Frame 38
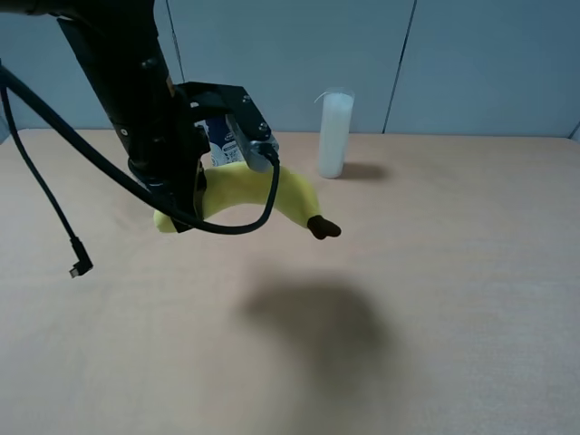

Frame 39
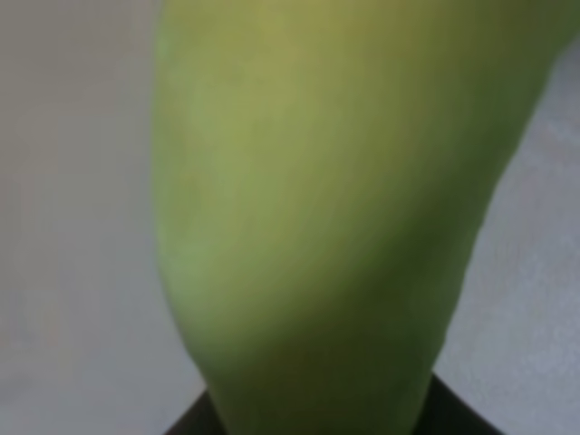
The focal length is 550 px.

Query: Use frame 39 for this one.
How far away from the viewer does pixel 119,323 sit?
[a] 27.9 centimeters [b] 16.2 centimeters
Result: [a]
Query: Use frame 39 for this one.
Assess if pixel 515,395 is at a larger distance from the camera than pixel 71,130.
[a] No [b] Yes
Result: [b]
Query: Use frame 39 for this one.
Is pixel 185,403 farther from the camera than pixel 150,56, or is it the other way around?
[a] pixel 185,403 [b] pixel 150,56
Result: [a]
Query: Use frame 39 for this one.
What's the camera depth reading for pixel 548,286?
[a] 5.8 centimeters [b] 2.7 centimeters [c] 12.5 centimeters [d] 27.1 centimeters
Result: [d]
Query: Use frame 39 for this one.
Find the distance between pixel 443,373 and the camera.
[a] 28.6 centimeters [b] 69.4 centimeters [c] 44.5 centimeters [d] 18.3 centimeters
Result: [a]
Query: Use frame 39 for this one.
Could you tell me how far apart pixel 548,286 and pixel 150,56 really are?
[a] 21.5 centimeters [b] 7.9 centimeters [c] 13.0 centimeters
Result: [a]
